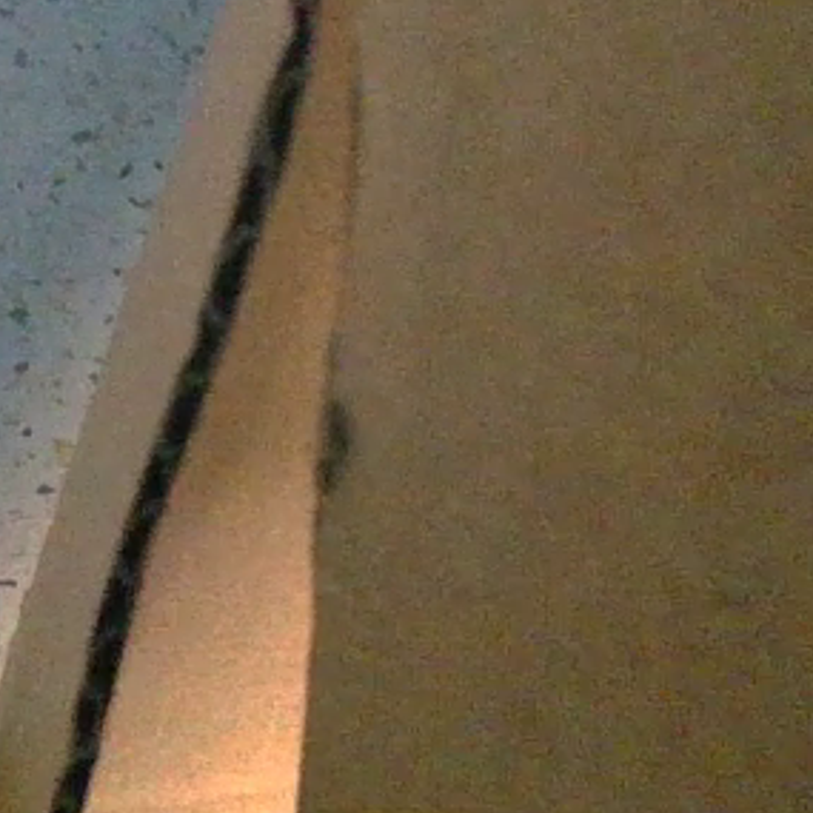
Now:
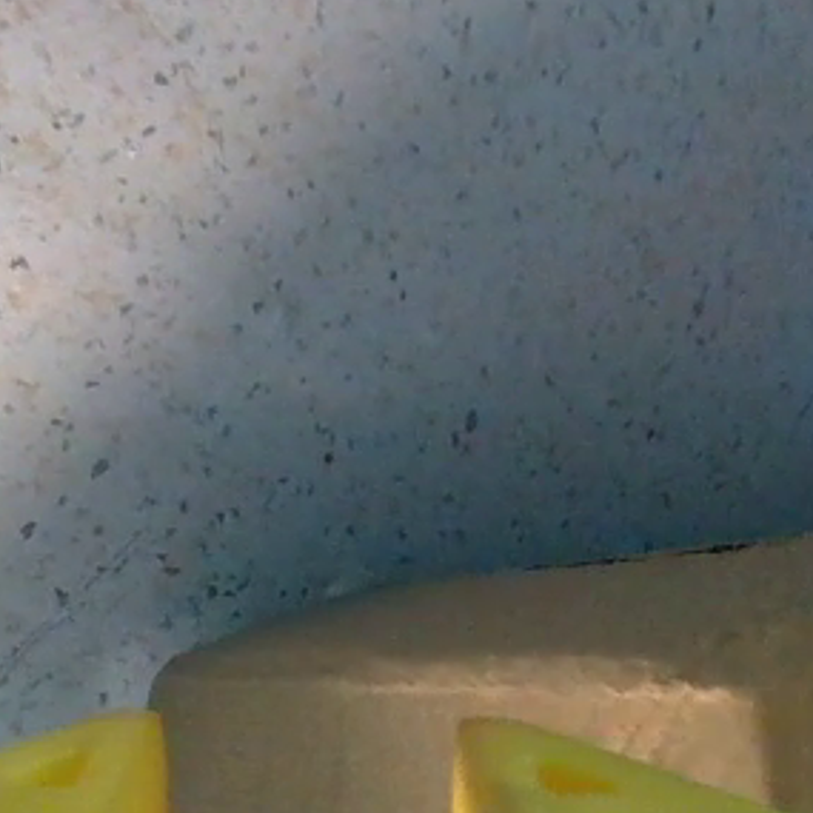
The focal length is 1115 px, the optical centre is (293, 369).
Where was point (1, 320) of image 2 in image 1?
out of view
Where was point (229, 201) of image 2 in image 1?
out of view
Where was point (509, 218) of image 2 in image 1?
out of view
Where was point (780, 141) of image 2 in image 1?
out of view
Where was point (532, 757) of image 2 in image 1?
on the gripper
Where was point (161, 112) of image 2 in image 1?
out of view
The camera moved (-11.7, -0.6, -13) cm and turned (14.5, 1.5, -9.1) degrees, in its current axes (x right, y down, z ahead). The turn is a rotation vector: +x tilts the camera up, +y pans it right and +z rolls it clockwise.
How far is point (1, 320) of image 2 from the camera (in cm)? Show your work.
Match in image 1: out of view, so can't triangulate
Estimated depth ≈ 21.7 cm
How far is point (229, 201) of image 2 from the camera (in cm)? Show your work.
Match in image 1: out of view, so can't triangulate
Estimated depth ≈ 24.1 cm
